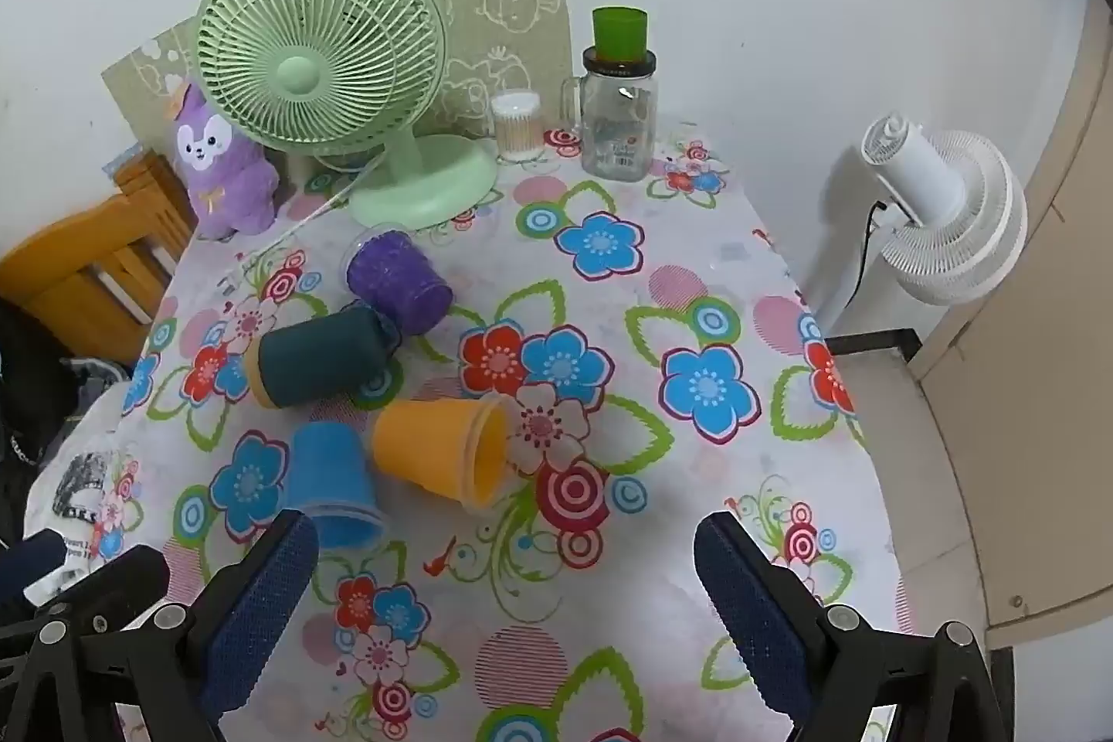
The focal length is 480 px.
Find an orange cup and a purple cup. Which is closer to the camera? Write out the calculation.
Orange cup: at (446, 445), depth ~ 27.3 cm
Purple cup: at (391, 273), depth ~ 36.3 cm
Depths: 27.3 < 36.3
Answer: orange cup
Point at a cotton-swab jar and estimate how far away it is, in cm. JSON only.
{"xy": [515, 110], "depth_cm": 46.0}
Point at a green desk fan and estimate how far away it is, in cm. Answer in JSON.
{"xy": [317, 36], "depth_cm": 25.6}
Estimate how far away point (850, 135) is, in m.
0.535
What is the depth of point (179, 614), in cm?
6.4
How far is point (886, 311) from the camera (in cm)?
96.0
